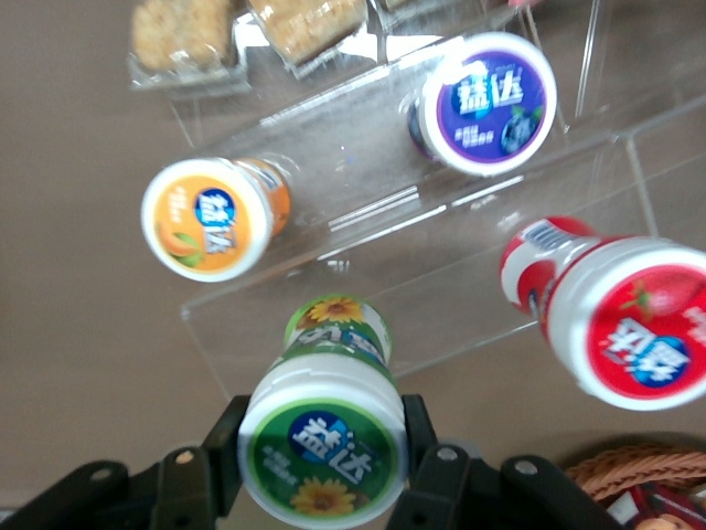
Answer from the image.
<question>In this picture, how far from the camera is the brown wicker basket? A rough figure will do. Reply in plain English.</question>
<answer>Maybe 349 millimeters.</answer>
